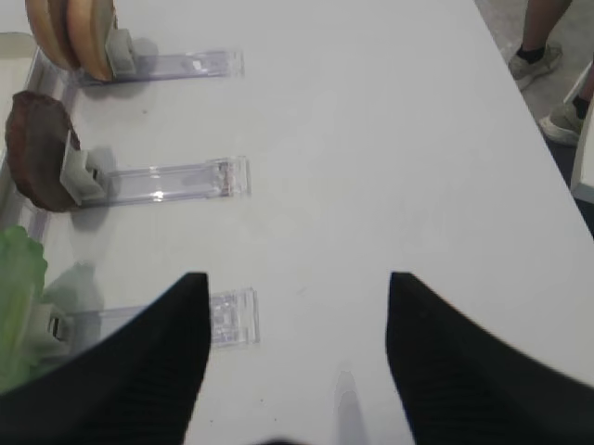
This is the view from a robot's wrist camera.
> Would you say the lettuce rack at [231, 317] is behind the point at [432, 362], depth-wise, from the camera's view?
yep
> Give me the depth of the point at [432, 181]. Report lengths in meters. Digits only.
0.396
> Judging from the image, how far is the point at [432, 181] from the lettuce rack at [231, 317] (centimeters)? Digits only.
20.6
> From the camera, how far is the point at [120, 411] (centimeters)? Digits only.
6.3
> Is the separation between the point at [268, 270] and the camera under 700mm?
yep
